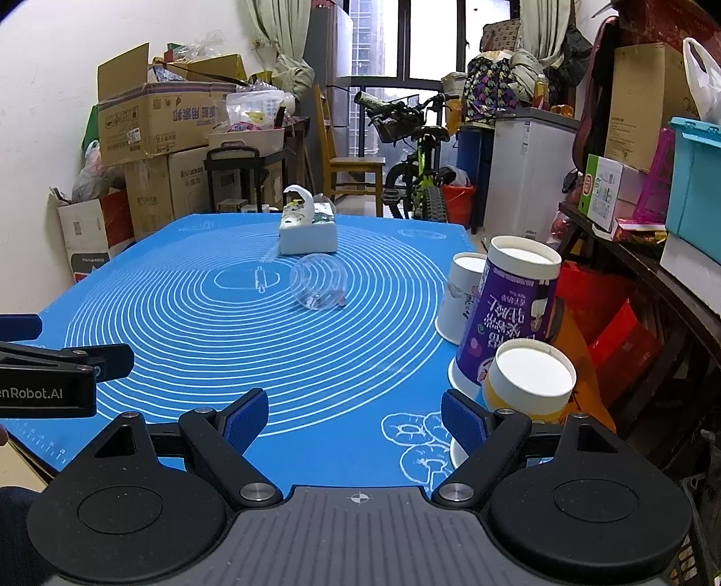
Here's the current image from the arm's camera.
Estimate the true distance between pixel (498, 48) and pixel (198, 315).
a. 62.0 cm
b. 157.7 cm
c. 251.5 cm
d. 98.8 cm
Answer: c.
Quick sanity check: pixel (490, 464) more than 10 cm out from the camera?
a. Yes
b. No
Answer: b.
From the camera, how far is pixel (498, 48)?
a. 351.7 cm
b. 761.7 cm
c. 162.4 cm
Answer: c.
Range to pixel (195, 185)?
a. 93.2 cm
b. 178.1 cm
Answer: a.
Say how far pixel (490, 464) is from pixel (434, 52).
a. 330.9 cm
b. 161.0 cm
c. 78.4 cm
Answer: a.
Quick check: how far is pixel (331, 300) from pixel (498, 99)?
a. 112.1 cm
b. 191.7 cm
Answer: b.
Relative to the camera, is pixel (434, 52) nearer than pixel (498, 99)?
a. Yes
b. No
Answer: b.
